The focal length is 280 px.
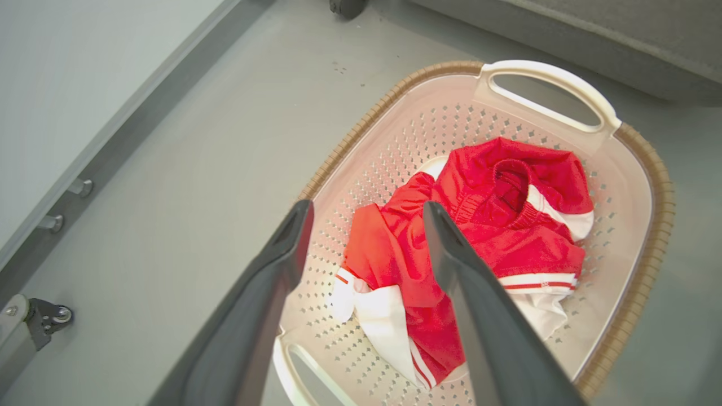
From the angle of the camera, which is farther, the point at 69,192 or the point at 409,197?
the point at 69,192

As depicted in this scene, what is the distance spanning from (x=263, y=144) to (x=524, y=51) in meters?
0.42

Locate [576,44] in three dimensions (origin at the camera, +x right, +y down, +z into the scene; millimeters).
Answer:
(251, -174, 311)

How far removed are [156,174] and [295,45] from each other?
342 mm

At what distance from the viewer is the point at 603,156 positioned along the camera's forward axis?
225 millimetres

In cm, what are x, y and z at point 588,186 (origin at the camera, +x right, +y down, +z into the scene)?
(21.2, -0.6, 25.1)

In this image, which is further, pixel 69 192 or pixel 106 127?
pixel 69 192

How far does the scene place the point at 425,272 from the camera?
23.5 cm

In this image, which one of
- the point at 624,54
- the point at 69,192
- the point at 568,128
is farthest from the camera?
the point at 69,192

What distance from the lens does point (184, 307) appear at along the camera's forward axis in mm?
387

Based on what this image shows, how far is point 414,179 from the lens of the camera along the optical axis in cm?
33.2

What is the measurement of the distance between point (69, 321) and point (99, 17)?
0.47 m

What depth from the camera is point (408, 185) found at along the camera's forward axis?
32.6 centimetres

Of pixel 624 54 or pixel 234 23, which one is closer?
pixel 624 54

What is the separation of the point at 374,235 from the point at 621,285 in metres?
0.19

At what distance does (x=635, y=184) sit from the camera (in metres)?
0.21

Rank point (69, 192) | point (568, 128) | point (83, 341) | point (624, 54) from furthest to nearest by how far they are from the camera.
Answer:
point (69, 192) > point (83, 341) > point (624, 54) > point (568, 128)

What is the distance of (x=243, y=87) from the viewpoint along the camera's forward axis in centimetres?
49.9

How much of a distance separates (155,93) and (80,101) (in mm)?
154

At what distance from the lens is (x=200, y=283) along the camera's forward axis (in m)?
0.39

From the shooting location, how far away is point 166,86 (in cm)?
54.1

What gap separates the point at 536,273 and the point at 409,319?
0.399 ft

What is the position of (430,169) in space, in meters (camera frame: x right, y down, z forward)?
(0.088, -0.030, 0.349)
